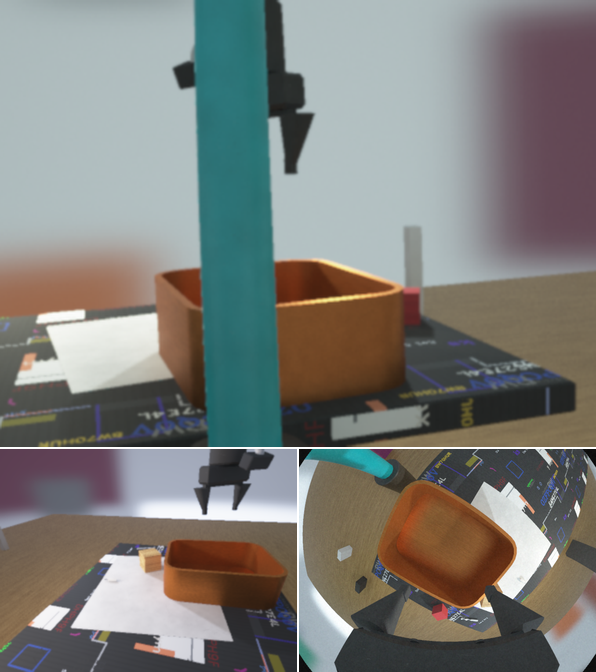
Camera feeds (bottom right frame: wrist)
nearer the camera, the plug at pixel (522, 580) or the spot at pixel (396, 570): The spot at pixel (396, 570).
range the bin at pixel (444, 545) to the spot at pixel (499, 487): 0.230 metres.
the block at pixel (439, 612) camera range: 0.337 metres.
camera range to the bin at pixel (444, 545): 0.293 metres.
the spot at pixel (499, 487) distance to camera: 0.229 metres.
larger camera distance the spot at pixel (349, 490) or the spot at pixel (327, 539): The spot at pixel (327, 539).
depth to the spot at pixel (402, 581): 0.347 metres.
